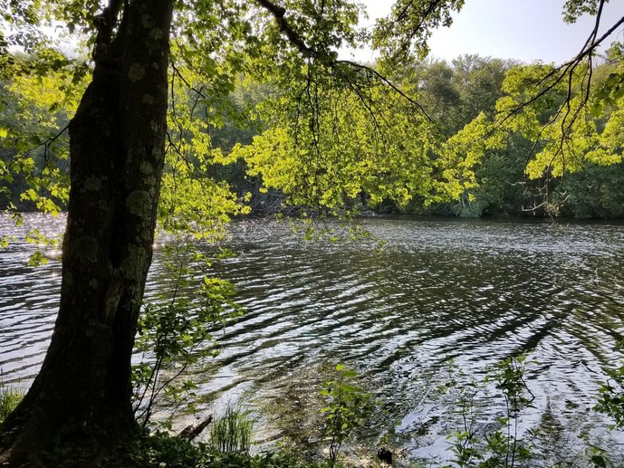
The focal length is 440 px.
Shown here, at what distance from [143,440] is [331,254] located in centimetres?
2484

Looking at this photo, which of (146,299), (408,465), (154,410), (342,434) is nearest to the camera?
(342,434)

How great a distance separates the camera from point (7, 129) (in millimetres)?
6007

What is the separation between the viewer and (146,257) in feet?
15.4

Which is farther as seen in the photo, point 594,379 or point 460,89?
point 460,89

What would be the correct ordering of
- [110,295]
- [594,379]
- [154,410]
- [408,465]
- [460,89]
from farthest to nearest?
[460,89] → [594,379] → [154,410] → [408,465] → [110,295]

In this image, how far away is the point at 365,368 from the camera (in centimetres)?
1125

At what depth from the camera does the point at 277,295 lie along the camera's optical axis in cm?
1871

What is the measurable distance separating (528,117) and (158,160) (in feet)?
19.7

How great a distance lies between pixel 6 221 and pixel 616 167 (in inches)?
2781

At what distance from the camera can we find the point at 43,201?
6.66 meters

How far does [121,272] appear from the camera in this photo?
4494 mm

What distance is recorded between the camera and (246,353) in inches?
479

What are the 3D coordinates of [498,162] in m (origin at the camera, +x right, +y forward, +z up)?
(24.49, 56.22, 9.38)

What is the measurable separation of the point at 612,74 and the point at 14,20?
9578mm

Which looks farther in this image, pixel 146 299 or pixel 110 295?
pixel 146 299

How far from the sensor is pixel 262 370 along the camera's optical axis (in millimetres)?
11021

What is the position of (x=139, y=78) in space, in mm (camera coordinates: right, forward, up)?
(-1767, 4553, 1595)

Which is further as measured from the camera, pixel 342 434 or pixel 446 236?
pixel 446 236

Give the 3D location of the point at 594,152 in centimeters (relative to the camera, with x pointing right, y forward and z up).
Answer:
(634, 953, 183)

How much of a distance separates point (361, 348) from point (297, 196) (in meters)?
5.72

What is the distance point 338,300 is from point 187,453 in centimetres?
1356

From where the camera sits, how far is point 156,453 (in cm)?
454
